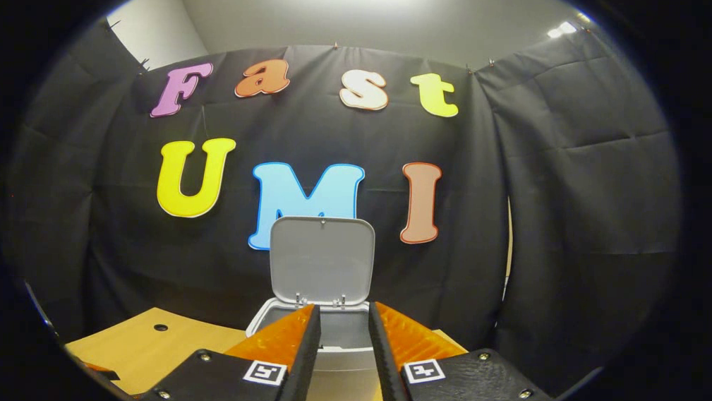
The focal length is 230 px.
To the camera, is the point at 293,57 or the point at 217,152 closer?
the point at 217,152

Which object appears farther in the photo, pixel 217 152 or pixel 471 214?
pixel 471 214

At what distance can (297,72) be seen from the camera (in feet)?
2.340

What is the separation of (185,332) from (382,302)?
0.653 meters

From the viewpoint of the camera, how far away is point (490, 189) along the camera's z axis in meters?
0.699

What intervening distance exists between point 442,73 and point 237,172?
3.212 feet

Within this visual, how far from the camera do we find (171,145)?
57.7cm

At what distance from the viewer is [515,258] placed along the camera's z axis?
1.957 feet

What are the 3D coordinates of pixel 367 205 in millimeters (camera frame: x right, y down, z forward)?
(34, 18, 675)

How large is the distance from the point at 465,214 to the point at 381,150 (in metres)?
0.387

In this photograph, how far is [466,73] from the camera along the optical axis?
85.1cm

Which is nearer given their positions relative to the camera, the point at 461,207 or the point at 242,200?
the point at 242,200

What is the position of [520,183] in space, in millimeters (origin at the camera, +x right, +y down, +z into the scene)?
(572, -74, 624)

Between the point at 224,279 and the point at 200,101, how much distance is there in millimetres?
747

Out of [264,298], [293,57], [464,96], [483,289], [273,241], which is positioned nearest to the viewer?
[273,241]

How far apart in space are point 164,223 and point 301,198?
49.8 cm

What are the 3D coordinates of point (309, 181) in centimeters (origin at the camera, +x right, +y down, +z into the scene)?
(-13.7, -6.6, 65.1)

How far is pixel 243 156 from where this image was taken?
63.1cm

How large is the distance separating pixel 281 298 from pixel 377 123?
2.151 feet

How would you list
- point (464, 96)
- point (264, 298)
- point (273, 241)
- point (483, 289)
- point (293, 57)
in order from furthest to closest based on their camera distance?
point (464, 96), point (293, 57), point (483, 289), point (264, 298), point (273, 241)

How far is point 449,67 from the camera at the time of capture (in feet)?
2.753

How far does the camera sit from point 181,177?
0.578m

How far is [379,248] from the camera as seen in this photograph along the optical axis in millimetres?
675
